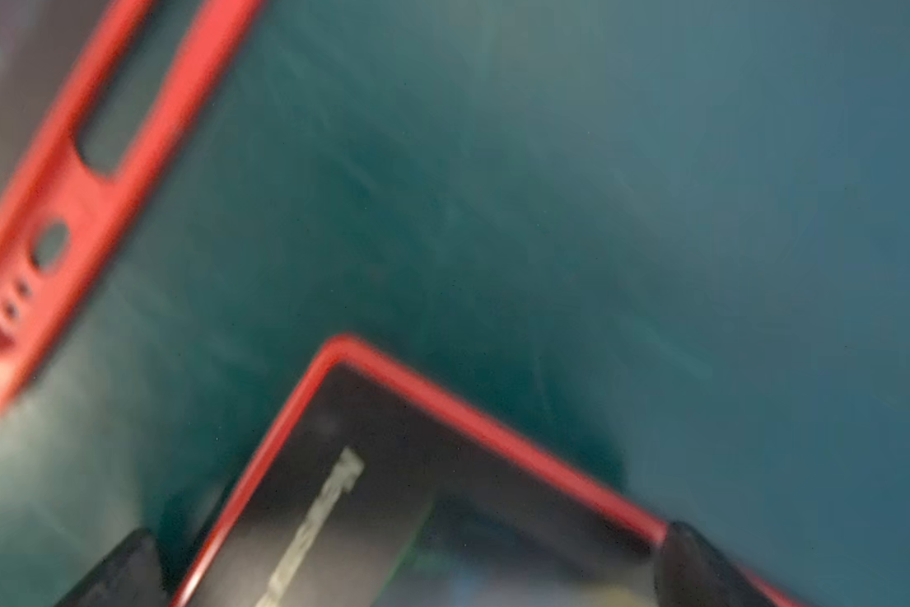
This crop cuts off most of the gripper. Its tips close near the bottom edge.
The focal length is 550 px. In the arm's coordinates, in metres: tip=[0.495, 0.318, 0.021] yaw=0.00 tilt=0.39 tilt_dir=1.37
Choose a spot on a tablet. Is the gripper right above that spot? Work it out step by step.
Tablet: pixel (291, 561)
Going straight down, the gripper lands at: (401, 568)
Error right in the picture ≈ -0.018 m
Error up in the picture ≈ 0.003 m
Picture right, in the arm's axes = (cos(yaw), sin(yaw)) = (cos(0.00), sin(0.00)) = (1.000, 0.000)
Picture up, in the arm's axes = (-sin(yaw), cos(yaw)) = (0.000, 1.000)
Move = error right × picture right + error up × picture up = -0.018 × (1.000, 0.000) + 0.003 × (0.000, 1.000) = (-0.018, 0.003) m
New position = tip + move = (0.495, 0.318) + (-0.018, 0.003) = (0.477, 0.321) m
Distance to move = √((-0.018)² + 0.003²) = 0.018 m
Lined up (within 0.02 m)? 0.018 < 0.02, so yes
